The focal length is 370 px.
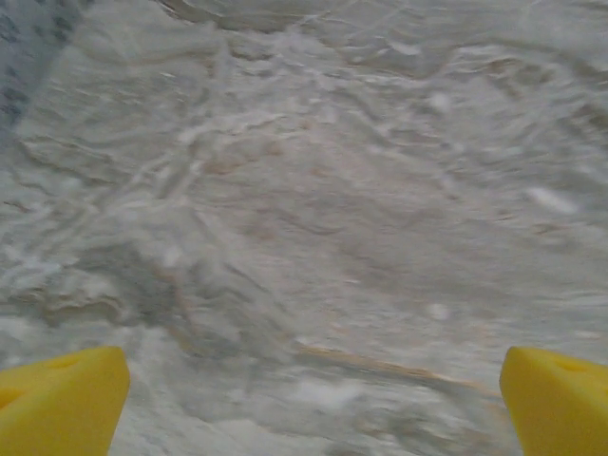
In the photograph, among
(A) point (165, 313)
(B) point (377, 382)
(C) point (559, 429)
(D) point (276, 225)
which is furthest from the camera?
(D) point (276, 225)

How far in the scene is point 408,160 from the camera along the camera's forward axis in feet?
0.898

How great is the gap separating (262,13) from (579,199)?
320 mm

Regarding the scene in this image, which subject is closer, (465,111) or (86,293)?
(86,293)

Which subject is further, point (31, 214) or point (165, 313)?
point (31, 214)

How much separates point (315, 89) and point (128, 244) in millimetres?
192

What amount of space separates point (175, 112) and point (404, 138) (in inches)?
7.47

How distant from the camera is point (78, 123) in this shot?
317 mm

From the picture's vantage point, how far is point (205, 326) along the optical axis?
229 mm

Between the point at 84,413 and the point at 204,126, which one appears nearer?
the point at 84,413

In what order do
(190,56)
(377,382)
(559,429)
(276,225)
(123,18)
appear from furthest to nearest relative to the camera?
(123,18)
(190,56)
(276,225)
(377,382)
(559,429)

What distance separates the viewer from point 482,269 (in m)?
0.232

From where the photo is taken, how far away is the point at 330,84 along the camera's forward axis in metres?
0.315

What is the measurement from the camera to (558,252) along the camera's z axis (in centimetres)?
23.4

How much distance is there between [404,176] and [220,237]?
0.137 metres

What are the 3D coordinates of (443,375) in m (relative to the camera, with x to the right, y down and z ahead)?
(0.079, 0.082, 0.206)

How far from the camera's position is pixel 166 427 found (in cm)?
20.5

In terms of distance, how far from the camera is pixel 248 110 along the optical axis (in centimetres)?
30.9

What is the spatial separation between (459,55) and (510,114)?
2.93 inches

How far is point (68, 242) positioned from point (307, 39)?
0.265m

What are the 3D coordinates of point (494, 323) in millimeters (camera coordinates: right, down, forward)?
(113, 56, 217)

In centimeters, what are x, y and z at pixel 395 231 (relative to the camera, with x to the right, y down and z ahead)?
(6.2, 0.2, 24.9)

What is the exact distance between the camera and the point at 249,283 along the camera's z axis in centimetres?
24.0
